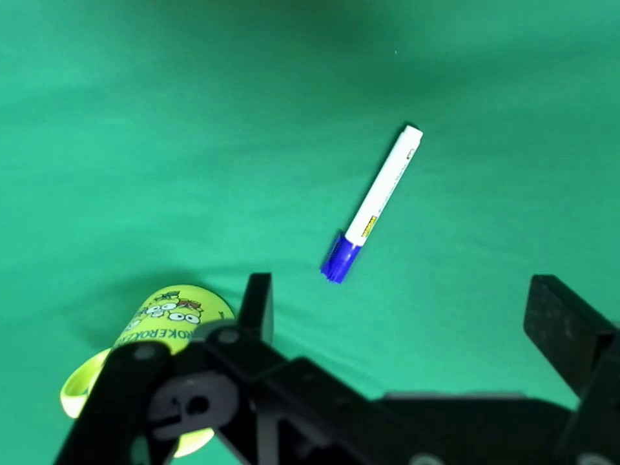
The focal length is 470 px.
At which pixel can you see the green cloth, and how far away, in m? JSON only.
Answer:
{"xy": [92, 161], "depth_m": 0.351}

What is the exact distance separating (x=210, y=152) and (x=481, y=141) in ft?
0.66

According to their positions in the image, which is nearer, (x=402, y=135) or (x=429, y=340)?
(x=402, y=135)

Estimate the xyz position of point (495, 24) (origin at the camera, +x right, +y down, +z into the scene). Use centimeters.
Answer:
(12.8, -14.4, 32.8)

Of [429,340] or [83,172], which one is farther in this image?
[429,340]

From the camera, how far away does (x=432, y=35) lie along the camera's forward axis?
0.33 m

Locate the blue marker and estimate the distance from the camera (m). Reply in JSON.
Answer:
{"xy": [373, 205], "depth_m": 0.356}

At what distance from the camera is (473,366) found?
1.368ft

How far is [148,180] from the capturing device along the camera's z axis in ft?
1.17

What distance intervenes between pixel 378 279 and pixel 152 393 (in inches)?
11.98

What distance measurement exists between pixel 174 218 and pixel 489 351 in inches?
11.40

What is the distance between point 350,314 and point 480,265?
0.11 metres

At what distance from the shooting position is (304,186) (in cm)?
36.1

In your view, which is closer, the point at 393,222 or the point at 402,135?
the point at 402,135

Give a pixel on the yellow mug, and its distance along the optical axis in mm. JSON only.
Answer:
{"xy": [169, 318], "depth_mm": 334}

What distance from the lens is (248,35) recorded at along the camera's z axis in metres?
0.33

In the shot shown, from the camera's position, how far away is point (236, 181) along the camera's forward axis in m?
0.36

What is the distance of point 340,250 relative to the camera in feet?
1.21

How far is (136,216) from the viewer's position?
14.36 inches

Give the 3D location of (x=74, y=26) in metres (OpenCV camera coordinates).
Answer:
(-0.159, -0.139, 0.322)
